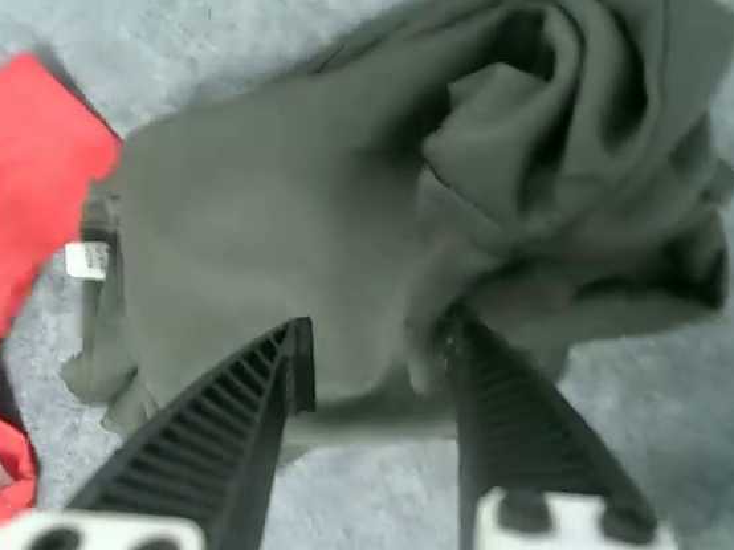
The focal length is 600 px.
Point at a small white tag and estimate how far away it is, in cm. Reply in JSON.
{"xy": [88, 261], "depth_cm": 25.4}
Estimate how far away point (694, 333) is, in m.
0.214
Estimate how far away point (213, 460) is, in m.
0.090
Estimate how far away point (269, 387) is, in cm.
10.6
